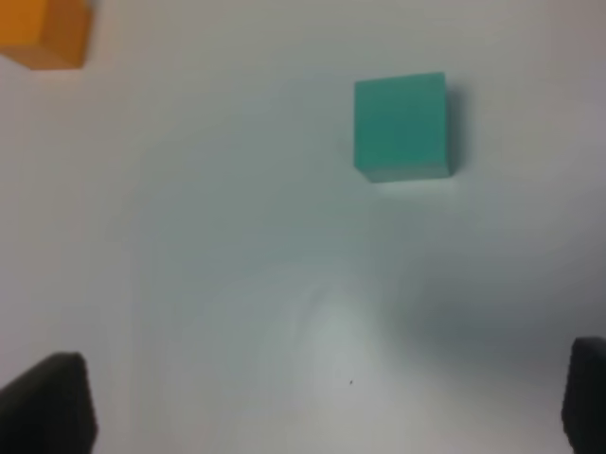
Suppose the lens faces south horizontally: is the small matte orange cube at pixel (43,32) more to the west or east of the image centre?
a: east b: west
a
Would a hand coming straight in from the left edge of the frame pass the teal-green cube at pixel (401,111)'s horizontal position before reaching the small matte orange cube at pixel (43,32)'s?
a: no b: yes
a
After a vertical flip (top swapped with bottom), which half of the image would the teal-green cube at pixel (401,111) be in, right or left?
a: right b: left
a
